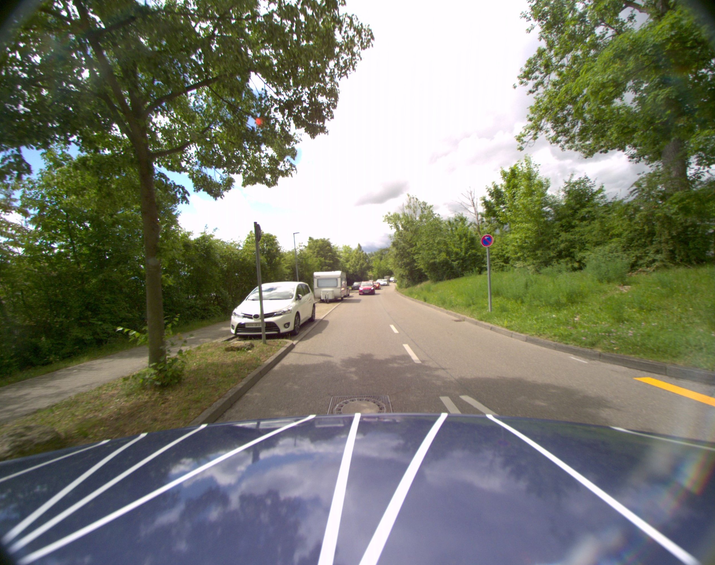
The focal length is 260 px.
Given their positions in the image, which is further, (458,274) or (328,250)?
(328,250)

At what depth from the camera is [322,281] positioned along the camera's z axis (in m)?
20.1

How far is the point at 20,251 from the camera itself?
19.1 feet

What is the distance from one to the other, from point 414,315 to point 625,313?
24.6ft

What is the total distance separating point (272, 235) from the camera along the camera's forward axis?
56.4 ft

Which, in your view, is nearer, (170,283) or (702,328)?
(702,328)

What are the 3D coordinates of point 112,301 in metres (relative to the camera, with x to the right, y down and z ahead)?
(-6.89, 0.53, 7.22)

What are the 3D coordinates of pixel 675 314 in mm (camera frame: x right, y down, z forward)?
(7434, 751, 5949)

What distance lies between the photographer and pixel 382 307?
1699cm

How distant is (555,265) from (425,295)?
28.9 feet

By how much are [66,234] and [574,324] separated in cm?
1334

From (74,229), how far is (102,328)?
277 centimetres

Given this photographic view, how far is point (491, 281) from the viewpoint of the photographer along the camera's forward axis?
13.0m

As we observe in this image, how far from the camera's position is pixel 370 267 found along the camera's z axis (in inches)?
2123

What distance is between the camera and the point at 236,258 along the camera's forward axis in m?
13.2

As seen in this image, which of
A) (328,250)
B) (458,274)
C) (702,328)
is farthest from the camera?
(328,250)

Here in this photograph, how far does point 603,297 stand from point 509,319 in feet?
9.39

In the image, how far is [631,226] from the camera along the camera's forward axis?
365 inches

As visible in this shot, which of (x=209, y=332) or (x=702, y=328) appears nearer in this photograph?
(x=702, y=328)

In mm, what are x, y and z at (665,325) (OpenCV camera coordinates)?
(6753, 949, 5577)

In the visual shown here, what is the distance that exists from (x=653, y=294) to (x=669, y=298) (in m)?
0.53

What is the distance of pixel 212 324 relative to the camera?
34.4 ft

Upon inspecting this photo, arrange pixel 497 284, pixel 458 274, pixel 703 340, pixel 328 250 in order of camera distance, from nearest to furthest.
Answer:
pixel 703 340, pixel 497 284, pixel 458 274, pixel 328 250
